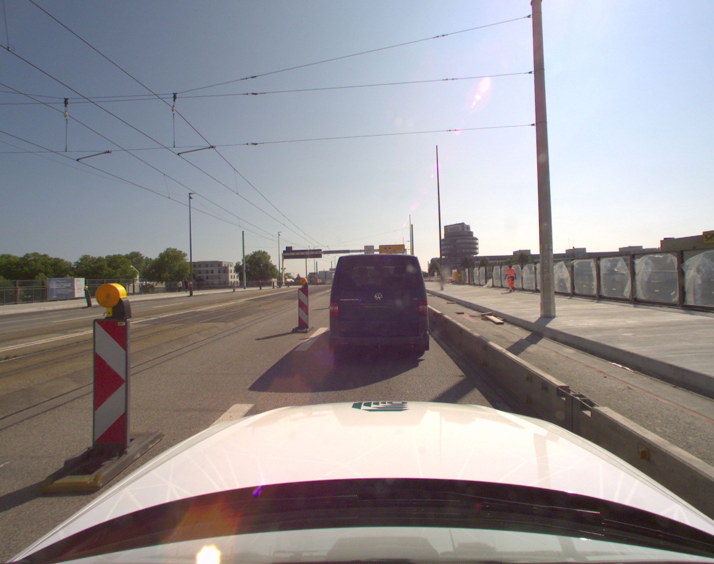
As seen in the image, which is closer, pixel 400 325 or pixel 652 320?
pixel 400 325

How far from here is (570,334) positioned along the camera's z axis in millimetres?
7425

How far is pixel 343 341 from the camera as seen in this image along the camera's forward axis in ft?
19.2

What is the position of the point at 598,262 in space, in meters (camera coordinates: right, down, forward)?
(10.51, -0.85, 14.09)

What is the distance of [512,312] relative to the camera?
1154cm

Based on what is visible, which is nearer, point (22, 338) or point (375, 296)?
point (375, 296)

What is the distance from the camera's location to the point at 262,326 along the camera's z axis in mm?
10449

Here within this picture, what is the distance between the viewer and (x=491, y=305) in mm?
13989

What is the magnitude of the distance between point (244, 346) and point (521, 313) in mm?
8711

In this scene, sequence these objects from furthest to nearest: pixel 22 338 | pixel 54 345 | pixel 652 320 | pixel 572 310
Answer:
pixel 572 310
pixel 22 338
pixel 652 320
pixel 54 345

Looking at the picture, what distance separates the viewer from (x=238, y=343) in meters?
7.95

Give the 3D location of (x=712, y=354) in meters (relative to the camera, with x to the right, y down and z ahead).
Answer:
(5.58, 1.13, 5.02)

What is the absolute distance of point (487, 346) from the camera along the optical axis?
5145 millimetres

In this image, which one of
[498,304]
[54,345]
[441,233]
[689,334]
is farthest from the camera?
[441,233]

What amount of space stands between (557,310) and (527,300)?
3603 millimetres

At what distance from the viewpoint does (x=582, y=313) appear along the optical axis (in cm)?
1011

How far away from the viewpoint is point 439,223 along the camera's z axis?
91.4 feet

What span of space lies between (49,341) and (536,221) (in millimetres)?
12847

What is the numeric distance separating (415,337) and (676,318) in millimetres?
7643

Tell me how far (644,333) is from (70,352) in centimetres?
1143

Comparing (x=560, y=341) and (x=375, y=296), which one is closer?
(x=375, y=296)

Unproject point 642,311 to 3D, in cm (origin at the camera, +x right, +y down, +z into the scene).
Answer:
(857, 88, 972)

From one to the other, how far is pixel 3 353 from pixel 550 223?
1322 cm
